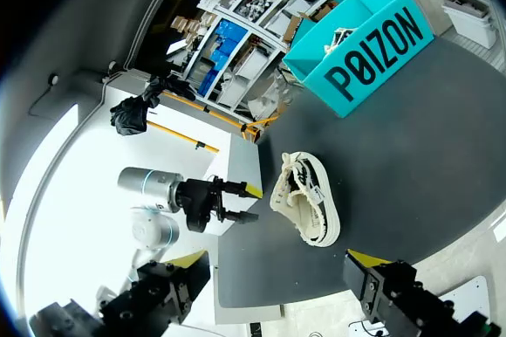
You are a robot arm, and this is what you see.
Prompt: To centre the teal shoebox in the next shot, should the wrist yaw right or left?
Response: Right

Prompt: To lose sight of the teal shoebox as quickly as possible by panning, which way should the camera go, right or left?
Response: Left

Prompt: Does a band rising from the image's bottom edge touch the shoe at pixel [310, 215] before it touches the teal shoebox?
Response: Yes

